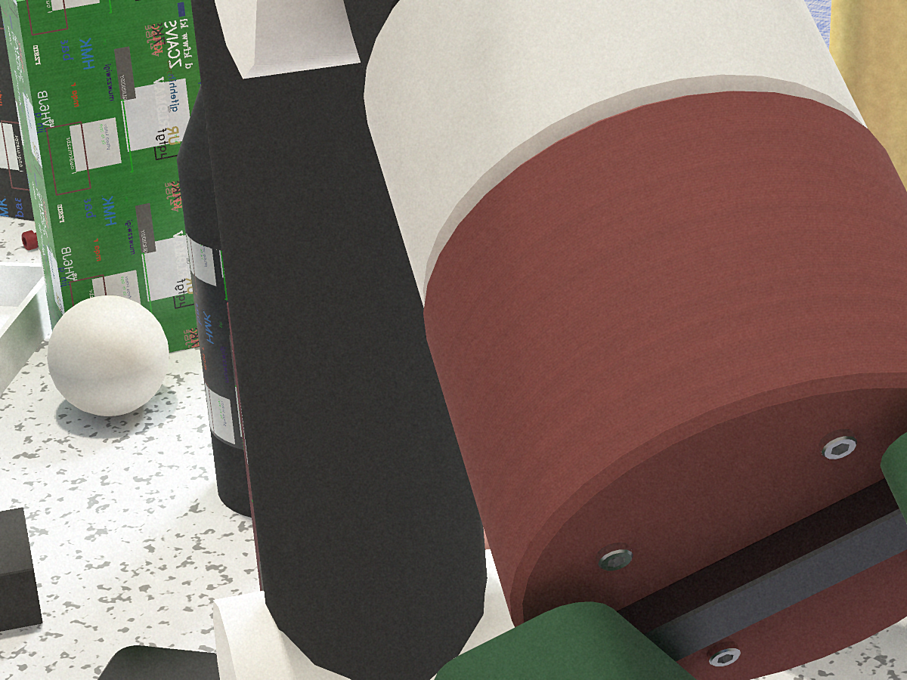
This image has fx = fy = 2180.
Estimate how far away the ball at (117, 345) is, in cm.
119.9
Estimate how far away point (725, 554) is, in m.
0.305
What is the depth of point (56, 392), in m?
1.243
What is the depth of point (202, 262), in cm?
105.2
